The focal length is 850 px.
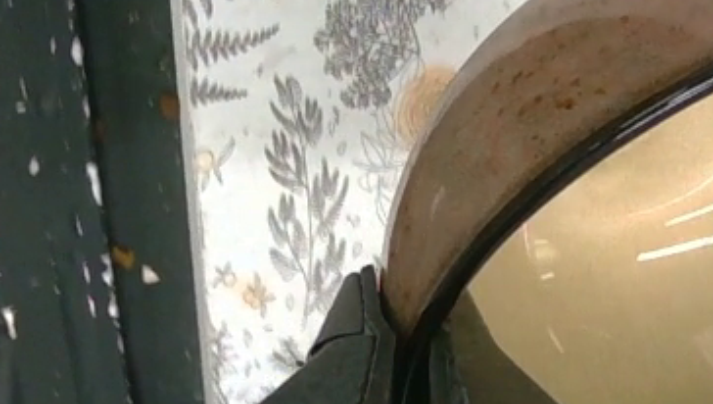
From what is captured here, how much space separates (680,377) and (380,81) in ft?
0.672

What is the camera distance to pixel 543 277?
172mm

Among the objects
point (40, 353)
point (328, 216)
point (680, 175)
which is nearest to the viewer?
point (680, 175)

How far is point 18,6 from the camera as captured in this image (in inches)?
11.40

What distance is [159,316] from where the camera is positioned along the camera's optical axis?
348 mm

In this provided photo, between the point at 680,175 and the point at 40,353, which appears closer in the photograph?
the point at 680,175

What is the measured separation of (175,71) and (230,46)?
23mm

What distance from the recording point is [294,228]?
1.180 ft

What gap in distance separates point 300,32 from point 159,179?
0.258 feet

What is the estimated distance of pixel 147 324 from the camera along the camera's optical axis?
34.7cm

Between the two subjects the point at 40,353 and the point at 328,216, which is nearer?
the point at 40,353

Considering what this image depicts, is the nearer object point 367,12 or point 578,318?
point 578,318

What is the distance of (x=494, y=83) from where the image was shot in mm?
113

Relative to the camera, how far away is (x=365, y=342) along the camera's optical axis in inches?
4.15

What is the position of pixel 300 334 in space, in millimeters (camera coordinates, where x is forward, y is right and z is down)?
(377, -24, 58)

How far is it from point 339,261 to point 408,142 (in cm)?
6.0

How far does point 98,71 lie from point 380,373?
0.242 metres

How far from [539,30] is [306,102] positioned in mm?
237

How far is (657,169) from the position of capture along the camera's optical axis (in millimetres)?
172

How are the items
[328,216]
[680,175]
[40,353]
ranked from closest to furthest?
[680,175] → [40,353] → [328,216]

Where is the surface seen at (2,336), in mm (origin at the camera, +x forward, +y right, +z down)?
(322, -129, 49)

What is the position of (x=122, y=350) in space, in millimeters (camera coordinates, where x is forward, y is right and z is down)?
(345, -92, 59)

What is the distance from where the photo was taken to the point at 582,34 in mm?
104
